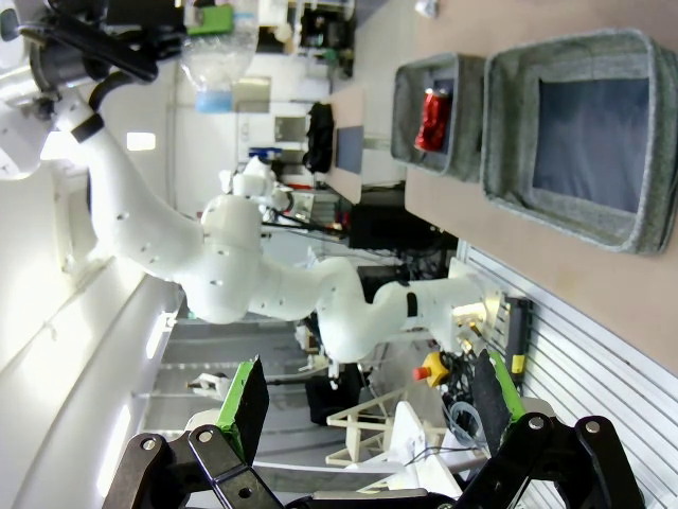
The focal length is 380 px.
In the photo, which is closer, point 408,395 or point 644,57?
point 644,57

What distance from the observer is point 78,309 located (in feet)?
7.712

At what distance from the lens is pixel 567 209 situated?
0.448 meters

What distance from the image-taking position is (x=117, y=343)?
3.123 meters

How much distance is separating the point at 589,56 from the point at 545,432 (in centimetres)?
47.8

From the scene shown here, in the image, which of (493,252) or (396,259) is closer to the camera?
(493,252)

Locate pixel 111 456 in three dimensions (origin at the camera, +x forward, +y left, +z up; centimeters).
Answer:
(256.1, 185.7, -158.0)

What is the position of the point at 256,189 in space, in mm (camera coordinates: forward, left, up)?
(1619, 342, 319)

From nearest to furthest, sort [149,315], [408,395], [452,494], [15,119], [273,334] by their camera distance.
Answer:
[15,119]
[452,494]
[408,395]
[149,315]
[273,334]

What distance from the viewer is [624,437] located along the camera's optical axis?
0.460 meters

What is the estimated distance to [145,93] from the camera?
155.82 inches

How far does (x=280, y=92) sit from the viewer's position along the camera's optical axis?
5.787 m

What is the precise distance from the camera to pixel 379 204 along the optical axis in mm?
1921

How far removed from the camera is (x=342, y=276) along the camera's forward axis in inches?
32.90

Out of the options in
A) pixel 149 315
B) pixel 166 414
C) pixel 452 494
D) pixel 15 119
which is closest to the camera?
pixel 15 119

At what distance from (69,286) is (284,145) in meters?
4.467

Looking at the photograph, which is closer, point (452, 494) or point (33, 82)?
point (33, 82)

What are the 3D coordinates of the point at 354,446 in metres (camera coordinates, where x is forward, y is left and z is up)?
(2.377, -0.112, -1.196)

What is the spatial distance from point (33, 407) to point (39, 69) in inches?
85.05

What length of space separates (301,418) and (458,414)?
3608 mm

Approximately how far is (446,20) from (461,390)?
90.2 cm

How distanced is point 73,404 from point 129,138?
271.6 cm

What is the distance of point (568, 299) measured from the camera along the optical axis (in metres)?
0.460
